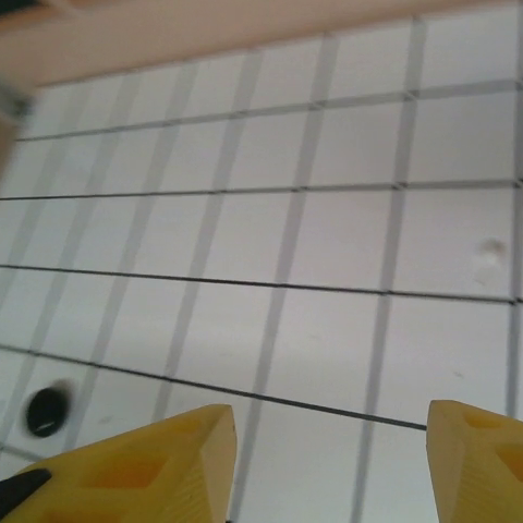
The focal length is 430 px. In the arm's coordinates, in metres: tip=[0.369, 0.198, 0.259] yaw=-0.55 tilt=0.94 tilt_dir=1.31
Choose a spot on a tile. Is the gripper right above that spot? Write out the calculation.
Tile: pixel (455, 239)
Going straight down, the gripper lands at: (454, 445)
Gap right in the image ~ 0.021 m
Gap up in the image ~ 0.156 m
Image right, in the arm's axes = (cos(yaw), sin(yaw)) = (cos(-0.55), sin(-0.55)) = (0.853, -0.523)
Image up, in the arm's axes = (-sin(yaw), cos(yaw)) = (0.523, 0.853)
Move = gap right * image right + gap up * image up = 0.021 * (0.853, -0.523) + 0.156 * (0.523, 0.853) = (0.100, 0.122) m
Goal = tip + move = (0.369, 0.198) + (0.100, 0.122) = (0.469, 0.320) m
Distance to move = sqrt(0.100**2 + 0.122**2) = 0.158 m
Lined up (within 0.02 m)? 0.158 >= 0.02, so no
